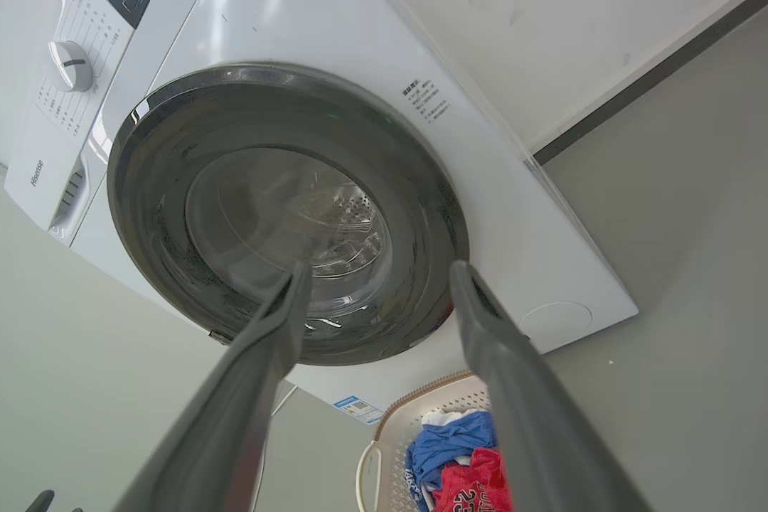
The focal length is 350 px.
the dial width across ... 4.7 cm.
